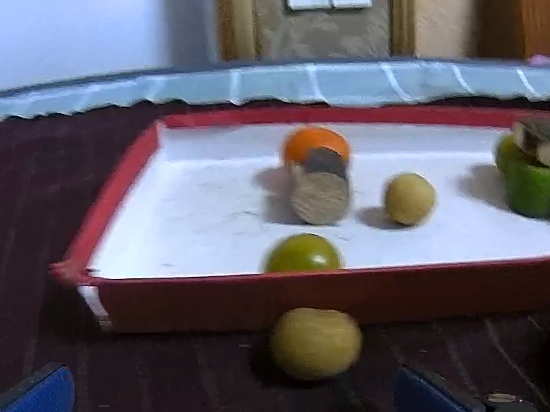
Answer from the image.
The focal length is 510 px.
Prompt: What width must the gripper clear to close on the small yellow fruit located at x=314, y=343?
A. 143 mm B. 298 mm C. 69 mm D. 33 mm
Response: D. 33 mm

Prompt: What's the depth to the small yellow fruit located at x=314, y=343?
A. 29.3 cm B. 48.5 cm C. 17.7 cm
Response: C. 17.7 cm

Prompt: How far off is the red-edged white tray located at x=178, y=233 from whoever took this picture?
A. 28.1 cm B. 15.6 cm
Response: A. 28.1 cm

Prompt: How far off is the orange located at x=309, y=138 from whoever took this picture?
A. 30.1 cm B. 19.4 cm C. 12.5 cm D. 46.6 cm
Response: A. 30.1 cm

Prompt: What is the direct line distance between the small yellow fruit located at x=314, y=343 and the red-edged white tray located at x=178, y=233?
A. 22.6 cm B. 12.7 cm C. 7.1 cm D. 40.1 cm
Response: B. 12.7 cm

